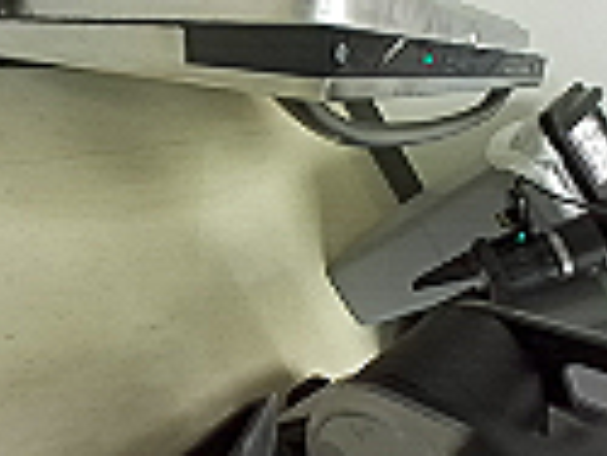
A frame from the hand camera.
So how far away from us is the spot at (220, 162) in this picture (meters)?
1.127
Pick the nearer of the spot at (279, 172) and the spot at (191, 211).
spot at (191, 211)
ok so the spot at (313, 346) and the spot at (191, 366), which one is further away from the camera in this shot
spot at (313, 346)
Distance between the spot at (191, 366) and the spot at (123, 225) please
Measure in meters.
0.308
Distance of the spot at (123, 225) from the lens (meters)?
0.906
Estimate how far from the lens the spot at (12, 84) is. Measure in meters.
0.888
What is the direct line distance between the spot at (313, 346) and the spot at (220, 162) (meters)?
0.510
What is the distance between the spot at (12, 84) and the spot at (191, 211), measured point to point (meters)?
0.404
